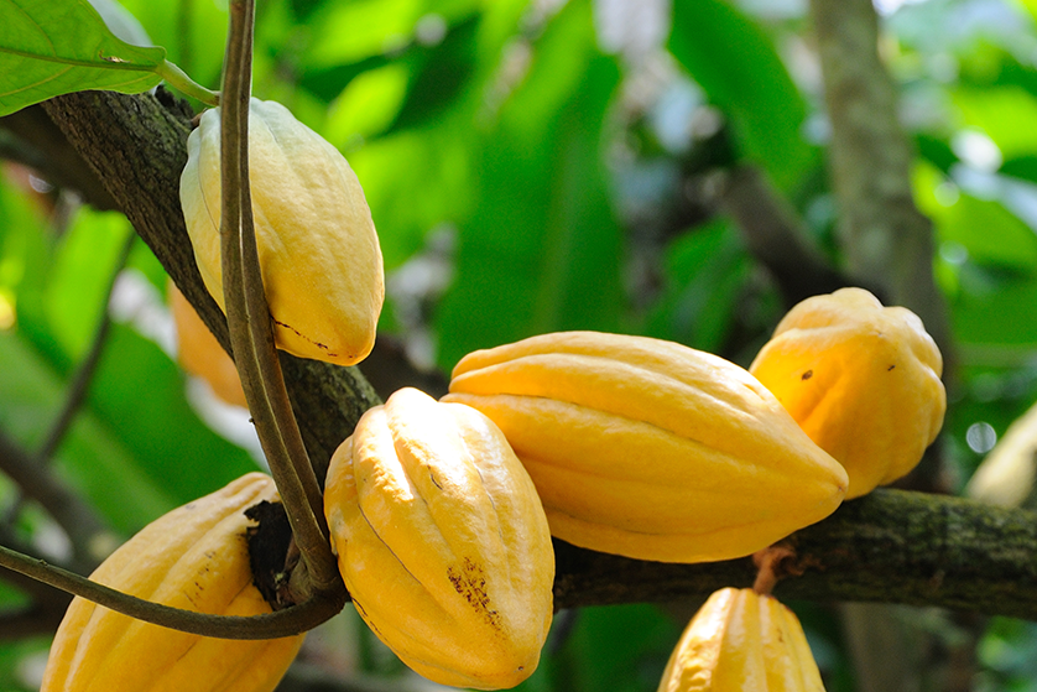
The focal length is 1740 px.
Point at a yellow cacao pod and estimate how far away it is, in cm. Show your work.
Location: (650, 445)
Edge pixels: (452, 373), (833, 510)
Span in pixels = sqrt((833 - 452)^2 + (510 - 373)^2) = 405 px
True span: about 16.0 cm
Depth = focal length * true span / span in pixels = 1740 * 16.0 / 405 = 68.7 cm
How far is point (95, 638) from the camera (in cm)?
69.0
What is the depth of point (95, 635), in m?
0.69
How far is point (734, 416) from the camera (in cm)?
68.5
